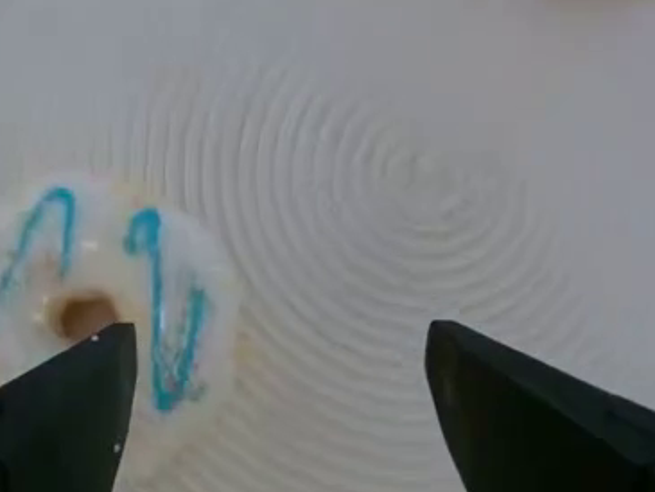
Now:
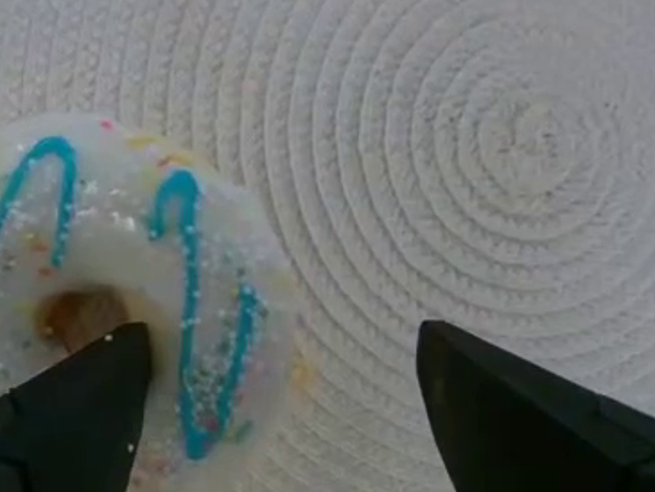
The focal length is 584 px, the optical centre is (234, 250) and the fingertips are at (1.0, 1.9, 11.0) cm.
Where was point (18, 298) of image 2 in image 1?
[37, 300]
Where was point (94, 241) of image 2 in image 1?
[88, 258]
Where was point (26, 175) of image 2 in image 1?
[40, 214]
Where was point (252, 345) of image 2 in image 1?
[202, 328]
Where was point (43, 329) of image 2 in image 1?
[55, 322]
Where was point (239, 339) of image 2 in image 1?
[192, 323]
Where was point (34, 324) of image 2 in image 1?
[49, 318]
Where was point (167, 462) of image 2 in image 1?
[144, 415]
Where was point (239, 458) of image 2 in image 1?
[198, 413]
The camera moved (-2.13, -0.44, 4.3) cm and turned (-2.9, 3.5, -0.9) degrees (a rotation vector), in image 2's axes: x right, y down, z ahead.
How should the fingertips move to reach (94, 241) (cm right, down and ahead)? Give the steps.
Same point in image 1: (88, 258)
Lens distortion: small
Corrected for the turn = (88, 258) rotated by (2.9, -3.5, 0.9) degrees = (49, 226)
Disparity in x = 49 - 94 = -45 px
Pixels from centre = 49 - 234 = -185 px
Depth = (focal length × move right - pixels from centre × move ahead) / disparity = (584 × (-2.13) - (-185) × 4.3) / (-45) = (-1243.92 - (-795.5)) / (-45) = -448.42 / (-45) = 10.0 cm
Right of the camera = (x - centre x) × depth / focal length = (94 - 234) × 10.0 / 584 = -2.4 cm
Down from the camera = (y - centre y) × depth / focal length = (241 - 250) × 10.0 / 584 = -0.2 cm
Offset = (right, down, depth) - fingertips = (-2.4, -0.2, 10.0) - (1.0, 1.9, 11.0) = (-3.4, -2.1, -1.0) cm
Would closing now pinch that exact spot? no
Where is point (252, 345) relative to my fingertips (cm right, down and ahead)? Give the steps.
Same point in image 1: (202, 328)
Lens distortion: small
Corrected for the turn = (202, 328) rotated by (2.9, -3.5, 0.9) degrees = (165, 298)
Disparity in x = 165 - 252 = -87 px
Pixels from centre = 165 - 234 = -69 px
Depth = (focal length × move right - pixels from centre × move ahead) / disparity = (584 × (-2.13) - (-69) × 4.3) / (-87) = (-1243.92 - (-296.7)) / (-87) = -947.22 / (-87) = 10.9 cm
Right of the camera = (x - centre x) × depth / focal length = (252 - 234) × 10.9 / 584 = 0.3 cm
Down from the camera = (y - centre y) × depth / focal length = (345 - 250) × 10.9 / 584 = 1.8 cm
Offset = (right, down, depth) - fingertips = (0.3, 1.8, 10.9) - (1.0, 1.9, 11.0) = (-0.7, -0.1, -0.1) cm
Would closing now pinch that exact spot? yes
